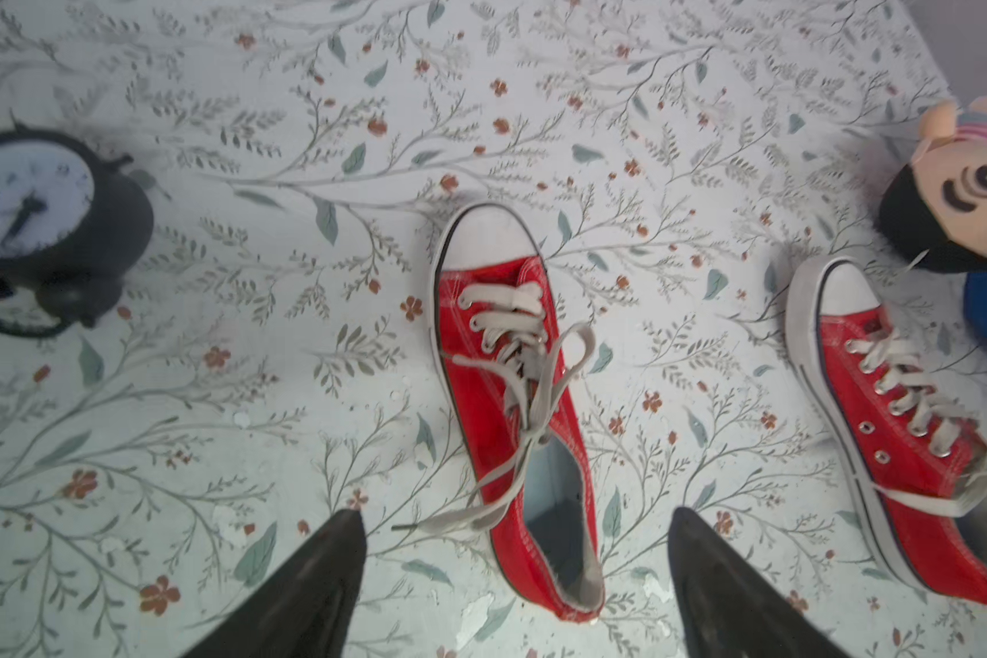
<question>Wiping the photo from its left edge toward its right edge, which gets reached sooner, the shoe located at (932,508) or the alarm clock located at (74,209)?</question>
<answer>The alarm clock</answer>
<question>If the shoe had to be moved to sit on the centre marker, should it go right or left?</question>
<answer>Left</answer>
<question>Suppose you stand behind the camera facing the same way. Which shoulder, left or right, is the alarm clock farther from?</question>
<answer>Right</answer>
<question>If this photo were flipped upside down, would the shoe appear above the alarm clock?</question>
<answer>Yes</answer>
